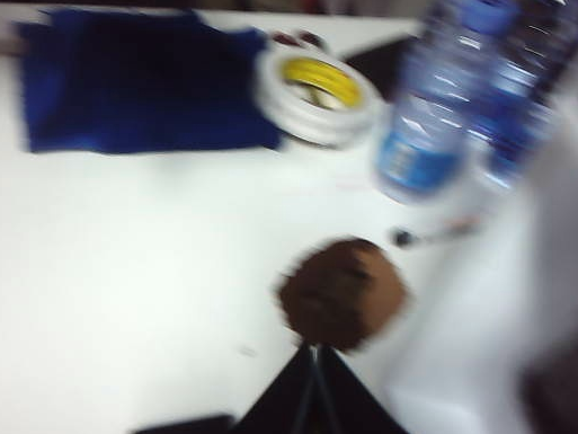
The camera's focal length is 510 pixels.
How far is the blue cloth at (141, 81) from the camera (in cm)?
45.4
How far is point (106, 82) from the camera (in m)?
0.456
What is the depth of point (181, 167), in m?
0.415
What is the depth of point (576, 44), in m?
0.412
